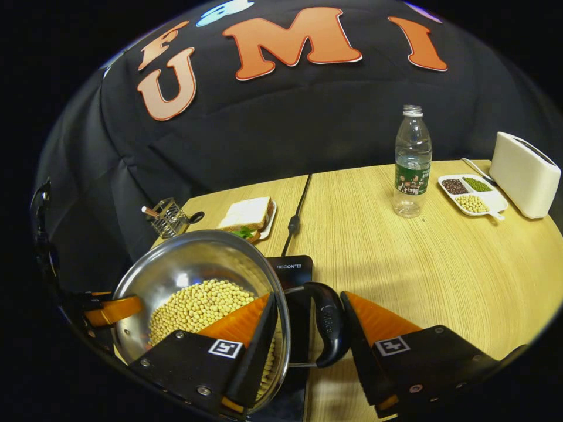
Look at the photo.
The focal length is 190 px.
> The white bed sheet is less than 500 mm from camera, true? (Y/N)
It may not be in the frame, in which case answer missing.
missing
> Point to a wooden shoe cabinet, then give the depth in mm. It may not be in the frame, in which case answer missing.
missing
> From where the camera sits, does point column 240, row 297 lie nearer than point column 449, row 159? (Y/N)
Y
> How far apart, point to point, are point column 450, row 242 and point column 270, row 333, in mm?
about 312 mm
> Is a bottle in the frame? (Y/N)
Y
